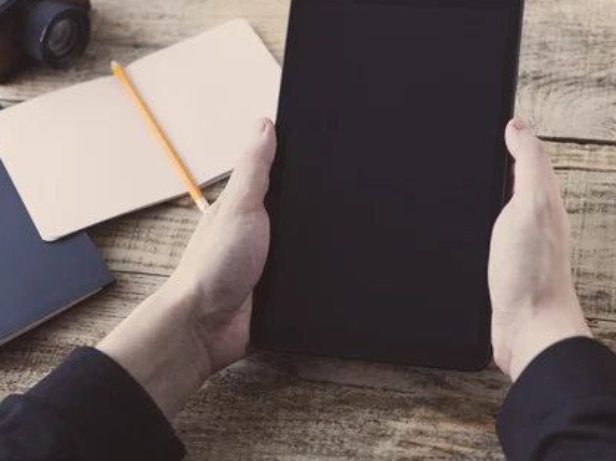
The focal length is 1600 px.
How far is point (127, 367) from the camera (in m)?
0.868
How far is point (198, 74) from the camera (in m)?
1.036
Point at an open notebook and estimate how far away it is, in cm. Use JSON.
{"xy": [118, 146], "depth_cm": 100.5}
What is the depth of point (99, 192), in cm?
98.3
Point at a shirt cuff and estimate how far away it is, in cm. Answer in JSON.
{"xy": [565, 383], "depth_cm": 82.9}
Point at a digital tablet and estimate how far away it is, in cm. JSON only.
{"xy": [389, 171], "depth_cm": 91.9}
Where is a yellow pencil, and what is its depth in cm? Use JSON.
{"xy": [161, 137], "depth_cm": 100.2}
